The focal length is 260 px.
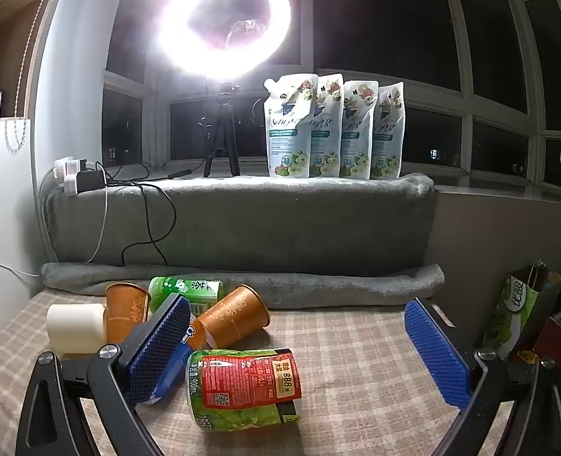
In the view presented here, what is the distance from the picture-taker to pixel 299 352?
318mm

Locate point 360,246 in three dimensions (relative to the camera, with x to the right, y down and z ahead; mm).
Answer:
(138, 33, 435)

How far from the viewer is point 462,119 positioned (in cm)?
106.9

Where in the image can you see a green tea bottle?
(186, 291)

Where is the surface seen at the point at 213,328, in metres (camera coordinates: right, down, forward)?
(-0.084, 0.124, 0.298)

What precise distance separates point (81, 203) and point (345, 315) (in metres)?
0.548

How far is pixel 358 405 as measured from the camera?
0.223 metres

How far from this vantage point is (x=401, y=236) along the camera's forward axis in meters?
0.430

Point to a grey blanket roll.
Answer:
[253, 281]

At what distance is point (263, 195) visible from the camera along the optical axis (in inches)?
16.27

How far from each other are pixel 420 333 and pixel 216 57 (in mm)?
555

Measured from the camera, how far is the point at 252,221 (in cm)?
42.3

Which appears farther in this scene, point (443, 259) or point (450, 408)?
point (443, 259)

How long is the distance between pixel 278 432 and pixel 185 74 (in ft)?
4.274

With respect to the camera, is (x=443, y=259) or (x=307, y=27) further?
(x=307, y=27)

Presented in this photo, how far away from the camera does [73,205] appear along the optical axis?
1.370ft

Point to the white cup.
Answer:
(77, 328)

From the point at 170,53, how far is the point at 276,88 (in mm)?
247

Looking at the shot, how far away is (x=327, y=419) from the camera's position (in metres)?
0.209

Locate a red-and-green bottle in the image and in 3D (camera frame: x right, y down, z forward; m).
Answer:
(245,387), at (-0.030, 0.132, 0.185)

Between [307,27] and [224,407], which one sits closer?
[224,407]
